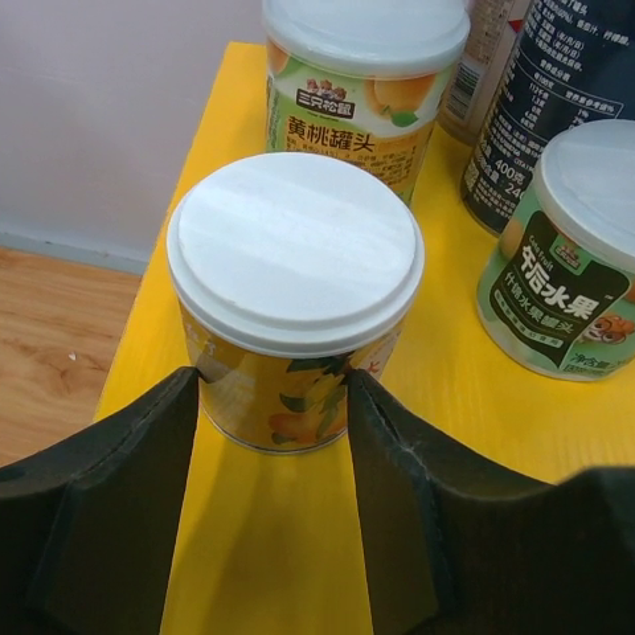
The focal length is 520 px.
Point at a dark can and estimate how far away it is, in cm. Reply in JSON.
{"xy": [590, 60], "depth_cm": 17.0}
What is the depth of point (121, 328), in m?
0.612
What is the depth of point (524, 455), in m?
0.175
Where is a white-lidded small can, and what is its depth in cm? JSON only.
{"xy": [295, 252], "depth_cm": 12.0}
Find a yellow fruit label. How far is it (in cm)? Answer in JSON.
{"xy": [278, 404], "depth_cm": 13.7}
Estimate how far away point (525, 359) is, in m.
0.191
